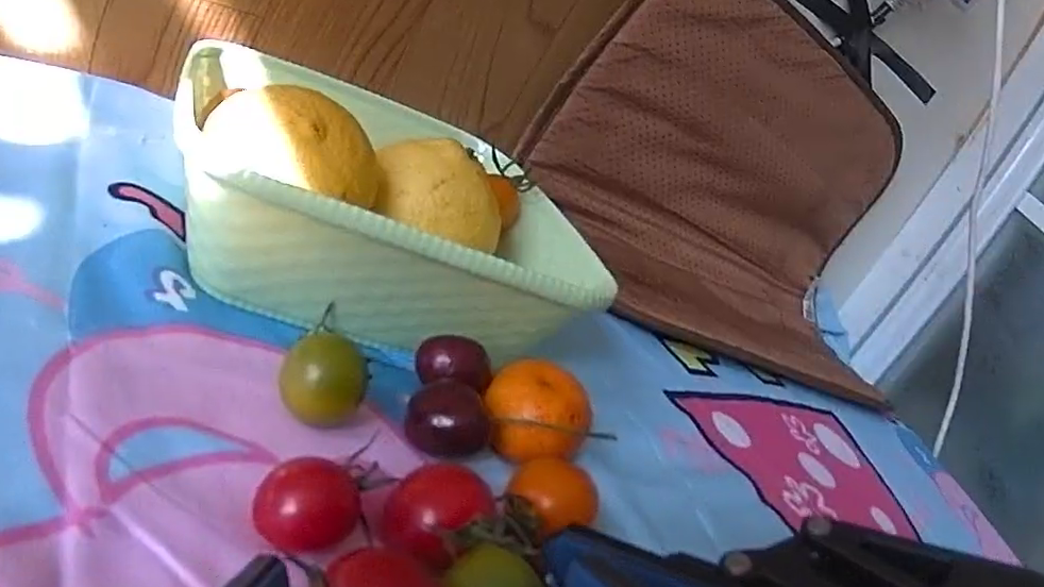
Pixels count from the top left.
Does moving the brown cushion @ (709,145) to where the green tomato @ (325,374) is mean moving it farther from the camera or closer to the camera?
closer
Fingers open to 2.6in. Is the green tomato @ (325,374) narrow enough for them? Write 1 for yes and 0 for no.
1
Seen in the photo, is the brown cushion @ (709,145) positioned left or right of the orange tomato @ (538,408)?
right
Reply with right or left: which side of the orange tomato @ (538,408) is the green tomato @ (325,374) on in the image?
left
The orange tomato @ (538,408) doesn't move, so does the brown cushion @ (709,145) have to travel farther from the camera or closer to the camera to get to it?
closer
